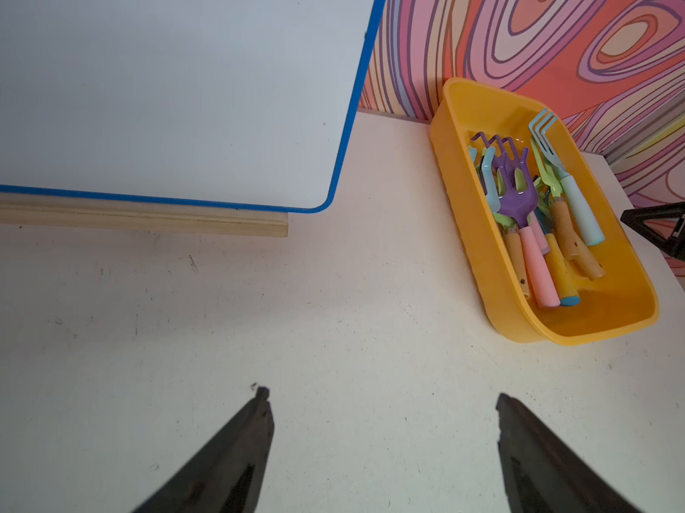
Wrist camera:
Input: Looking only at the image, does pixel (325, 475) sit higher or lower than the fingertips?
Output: In the image, pixel (325, 475) appears lower than the fingertips.
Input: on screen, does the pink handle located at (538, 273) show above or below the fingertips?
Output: The pink handle located at (538, 273) appears above the fingertips in the picture.
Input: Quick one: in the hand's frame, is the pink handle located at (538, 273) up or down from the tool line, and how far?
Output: Move 10.4 cm down.
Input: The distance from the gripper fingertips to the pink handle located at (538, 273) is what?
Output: Estimated at 34.7 cm.
